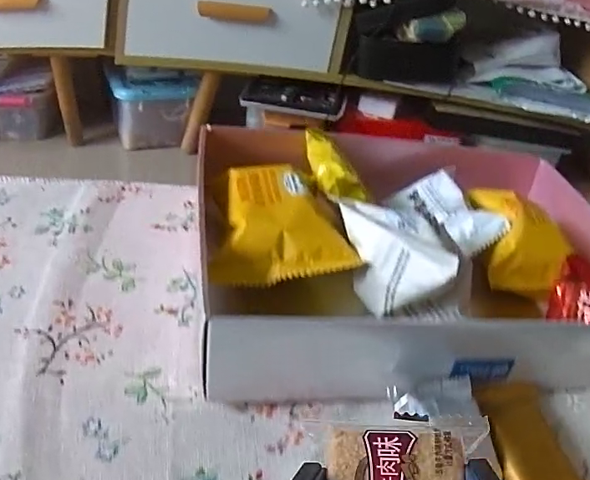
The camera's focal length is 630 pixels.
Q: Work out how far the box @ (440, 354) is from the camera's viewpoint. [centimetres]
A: Around 26.3 cm
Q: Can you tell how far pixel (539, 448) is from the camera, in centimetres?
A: Around 24.4 cm
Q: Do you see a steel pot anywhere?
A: No
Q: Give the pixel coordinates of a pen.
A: Can't see any pen
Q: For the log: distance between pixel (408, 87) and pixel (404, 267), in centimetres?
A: Around 86.4 cm
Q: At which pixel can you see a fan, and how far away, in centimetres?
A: Not in the image
